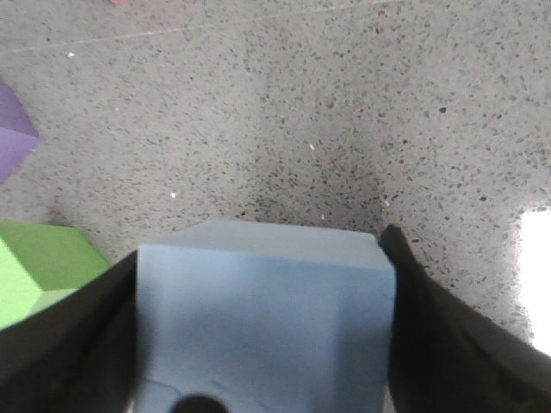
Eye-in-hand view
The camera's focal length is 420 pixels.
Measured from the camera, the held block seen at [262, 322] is 3.6 inches away.
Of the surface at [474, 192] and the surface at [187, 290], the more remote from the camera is the surface at [474, 192].
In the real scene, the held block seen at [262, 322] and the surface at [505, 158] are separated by 6.2 inches, point to point.
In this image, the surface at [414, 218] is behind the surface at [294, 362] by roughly 4.6 inches.
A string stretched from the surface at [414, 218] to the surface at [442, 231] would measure 0.5 inches.
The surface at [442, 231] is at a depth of 8.0 inches.
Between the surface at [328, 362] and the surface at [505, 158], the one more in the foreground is the surface at [328, 362].
